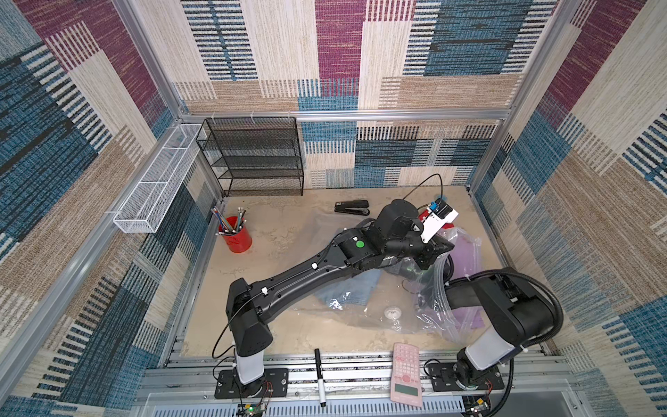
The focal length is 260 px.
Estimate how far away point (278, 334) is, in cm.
83.7
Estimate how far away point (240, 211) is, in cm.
94.6
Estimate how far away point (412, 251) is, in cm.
55.7
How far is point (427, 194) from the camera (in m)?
1.219
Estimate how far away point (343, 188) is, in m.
1.259
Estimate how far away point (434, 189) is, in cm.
125.8
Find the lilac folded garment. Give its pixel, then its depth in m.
(468, 258), 0.773 m
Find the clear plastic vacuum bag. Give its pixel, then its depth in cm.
(401, 293), 79.7 cm
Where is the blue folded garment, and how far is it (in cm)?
(356, 290), 81.0 cm
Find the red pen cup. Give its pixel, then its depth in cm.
(240, 241), 98.3 cm
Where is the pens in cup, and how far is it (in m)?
(227, 231), 0.892 m
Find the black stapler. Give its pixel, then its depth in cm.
(344, 207), 112.7 cm
